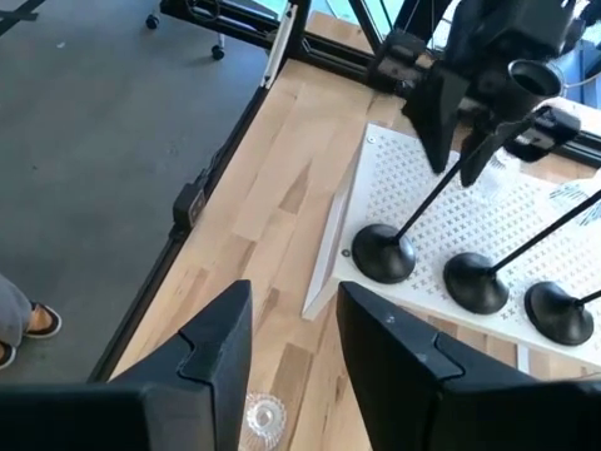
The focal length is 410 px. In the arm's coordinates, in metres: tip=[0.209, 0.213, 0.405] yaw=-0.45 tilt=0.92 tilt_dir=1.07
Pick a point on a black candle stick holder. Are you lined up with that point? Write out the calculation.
Black candle stick holder: pixel (560, 317)
Spot straight below the gripper: (245, 435)
Error right in the image ≈ 0.309 m
Error up in the image ≈ 0.097 m
Image right, in the arm's axes = (cos(yaw), sin(yaw)) = (cos(-0.45), sin(-0.45)) = (0.900, -0.435)
Image up, in the arm's axes = (-sin(yaw), cos(yaw)) = (0.435, 0.900)
Move = error right * image right + error up * image up = 0.309 * (0.900, -0.435) + 0.097 * (0.435, 0.900) = (0.320, -0.047) m
Target = tip + move = (0.209, 0.213) + (0.320, -0.047) = (0.529, 0.166) m
Length of the move = sqrt(0.320^2 + (-0.047)^2) = 0.323 m
Lined up (within 0.02 m)? 0.323 >= 0.02, so no
